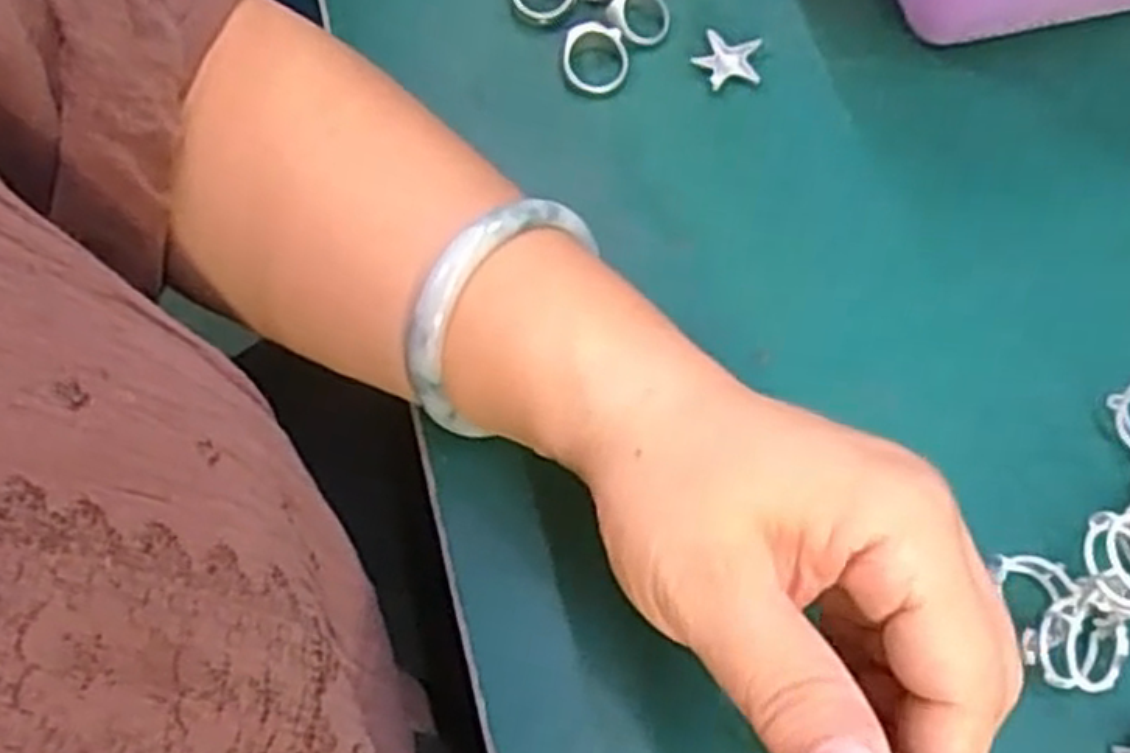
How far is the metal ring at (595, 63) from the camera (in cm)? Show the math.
Opposite edges: (595, 20), (595, 98)
Real size ≈ 2.8 cm
Apparent size = 98 − 20 = 78 px
Focal length ≈ 1030 px
Depth = focal length × real size ÷ apparent size = 1030 × 2.8 ÷ 78 = 37.0 cm
